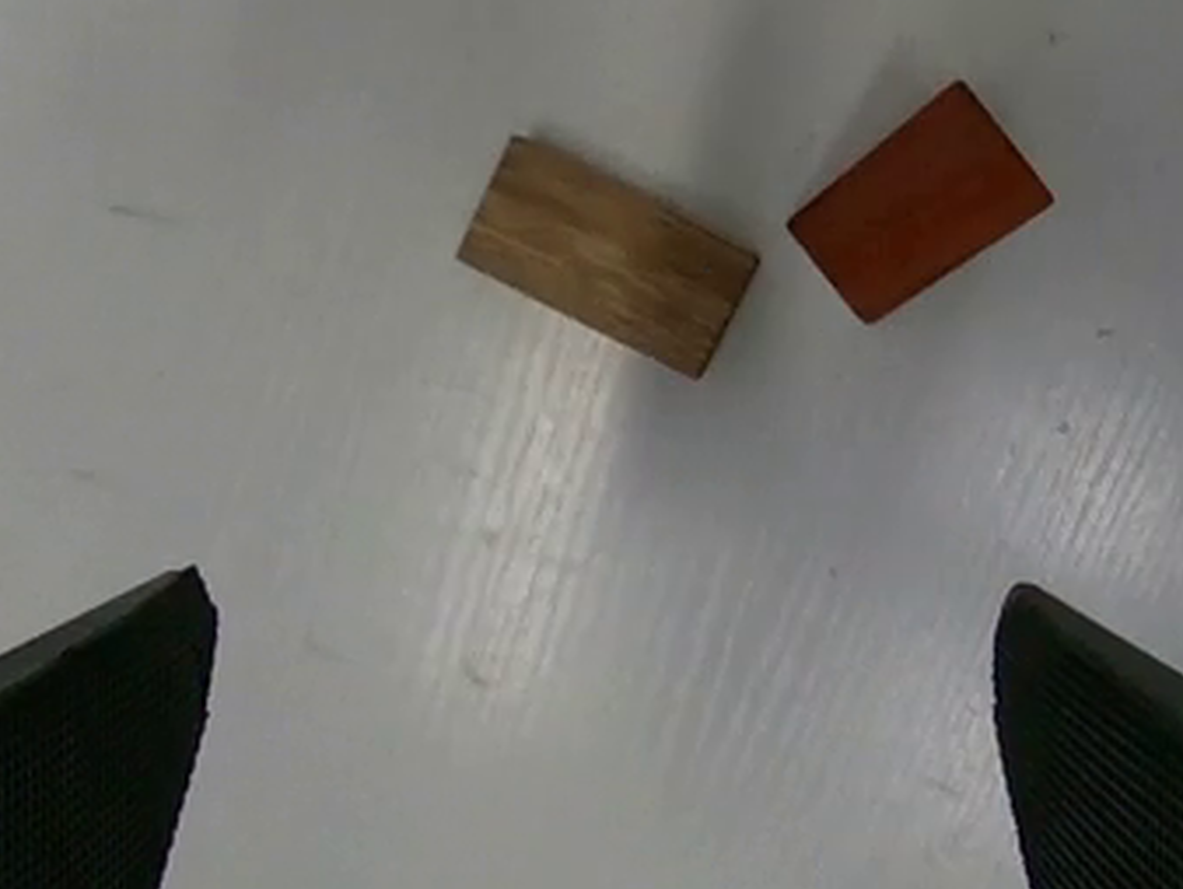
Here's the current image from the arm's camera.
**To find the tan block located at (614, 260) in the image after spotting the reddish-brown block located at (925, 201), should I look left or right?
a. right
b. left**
b.

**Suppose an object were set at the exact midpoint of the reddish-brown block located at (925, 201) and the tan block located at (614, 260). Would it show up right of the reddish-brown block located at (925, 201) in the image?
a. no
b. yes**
a.

